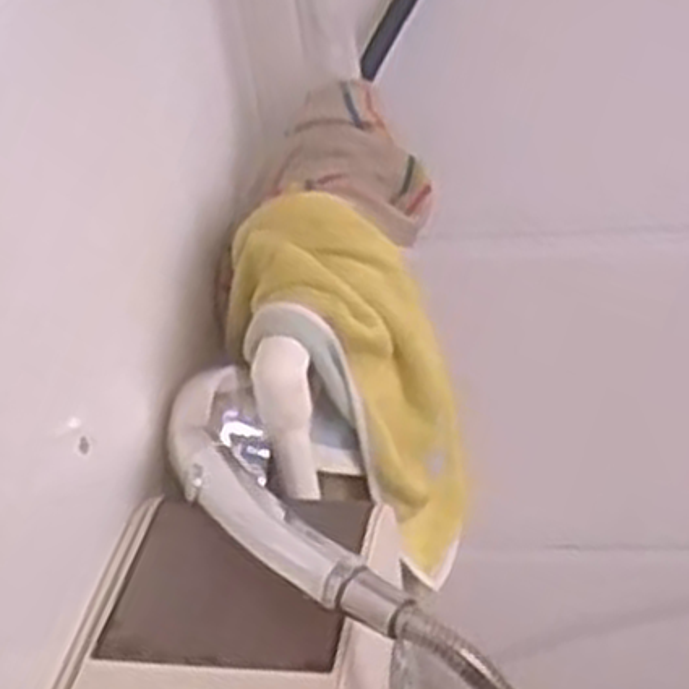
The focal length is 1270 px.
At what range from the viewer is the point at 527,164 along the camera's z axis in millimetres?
875

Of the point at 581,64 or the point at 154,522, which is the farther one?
the point at 581,64

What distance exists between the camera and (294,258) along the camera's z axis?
2.195ft

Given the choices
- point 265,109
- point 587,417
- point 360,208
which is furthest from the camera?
point 587,417

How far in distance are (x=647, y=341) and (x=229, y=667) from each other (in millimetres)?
487

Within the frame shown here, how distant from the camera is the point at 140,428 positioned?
2.259ft

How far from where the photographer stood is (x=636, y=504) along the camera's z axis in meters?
1.031

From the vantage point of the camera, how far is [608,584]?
3.561 ft

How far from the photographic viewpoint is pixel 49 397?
0.678m

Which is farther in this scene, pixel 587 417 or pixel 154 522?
pixel 587 417

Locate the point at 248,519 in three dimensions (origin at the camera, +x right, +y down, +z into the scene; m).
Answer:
(-0.045, 0.082, 0.590)

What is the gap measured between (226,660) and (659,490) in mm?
556

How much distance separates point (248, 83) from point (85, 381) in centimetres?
22.3

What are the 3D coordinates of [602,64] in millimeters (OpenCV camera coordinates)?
(159, -171, 806)

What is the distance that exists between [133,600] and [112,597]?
0.010 metres

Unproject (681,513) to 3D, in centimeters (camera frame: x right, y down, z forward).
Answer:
(27.6, 13.8, 102.9)

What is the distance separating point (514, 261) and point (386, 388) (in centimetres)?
24.6

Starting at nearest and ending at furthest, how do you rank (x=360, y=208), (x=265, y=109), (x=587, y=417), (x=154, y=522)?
(x=154, y=522) → (x=360, y=208) → (x=265, y=109) → (x=587, y=417)

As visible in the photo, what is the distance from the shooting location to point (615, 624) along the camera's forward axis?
111.3 centimetres

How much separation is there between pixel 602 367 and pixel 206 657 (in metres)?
0.491

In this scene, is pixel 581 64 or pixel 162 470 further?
pixel 581 64

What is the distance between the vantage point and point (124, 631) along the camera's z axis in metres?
0.579

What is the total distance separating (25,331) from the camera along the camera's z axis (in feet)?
2.202
